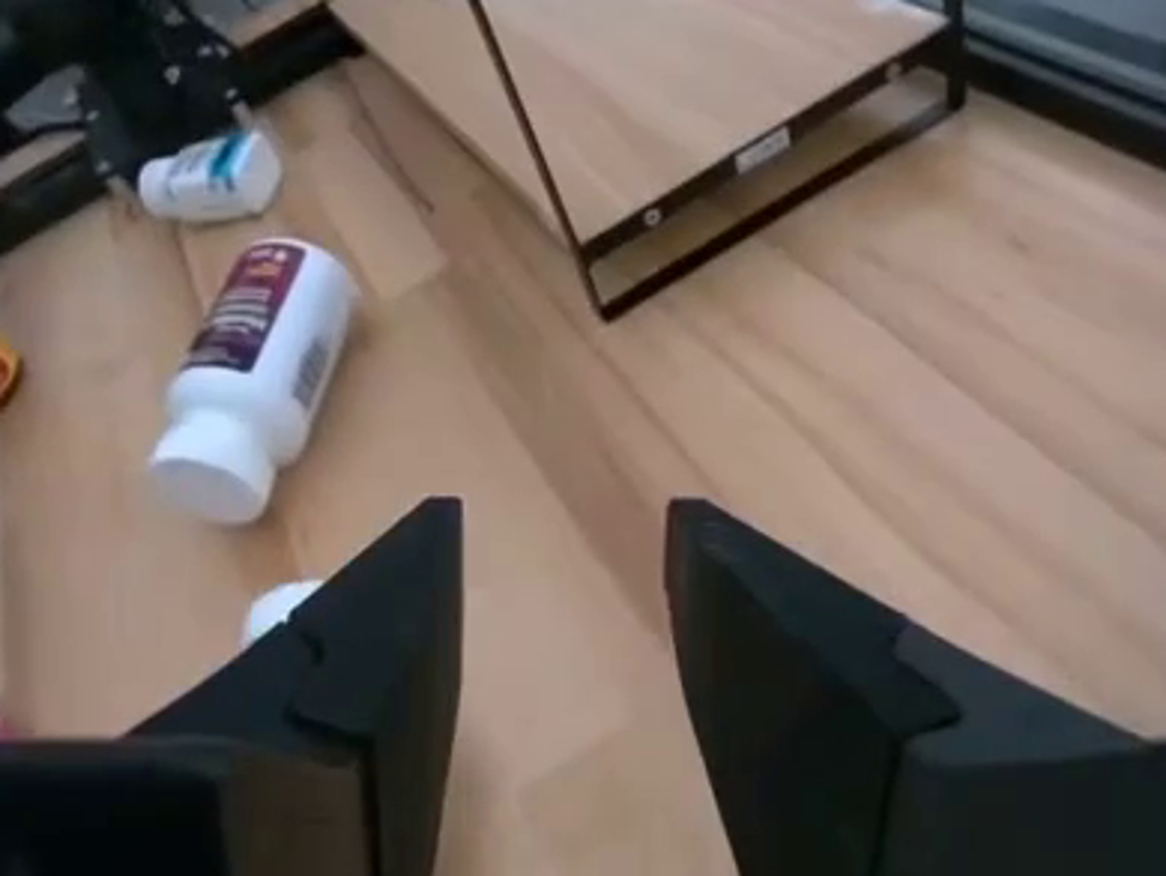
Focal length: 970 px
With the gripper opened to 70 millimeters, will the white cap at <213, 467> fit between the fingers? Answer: yes
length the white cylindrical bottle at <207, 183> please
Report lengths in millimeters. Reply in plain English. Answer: The longest measurement of the white cylindrical bottle at <207, 183> is around 95 millimeters.
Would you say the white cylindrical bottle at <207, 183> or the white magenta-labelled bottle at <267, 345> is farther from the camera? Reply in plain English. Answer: Measured from the camera, the farther of the white cylindrical bottle at <207, 183> and the white magenta-labelled bottle at <267, 345> is the white cylindrical bottle.
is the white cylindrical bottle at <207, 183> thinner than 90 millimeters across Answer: yes
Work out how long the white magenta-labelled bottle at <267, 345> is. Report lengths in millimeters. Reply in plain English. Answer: The true length of the white magenta-labelled bottle at <267, 345>, not its pixel size, is 135 millimeters.
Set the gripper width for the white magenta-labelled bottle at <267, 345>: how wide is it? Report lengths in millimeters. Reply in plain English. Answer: Measured across, the white magenta-labelled bottle at <267, 345> comes to 58 millimeters.
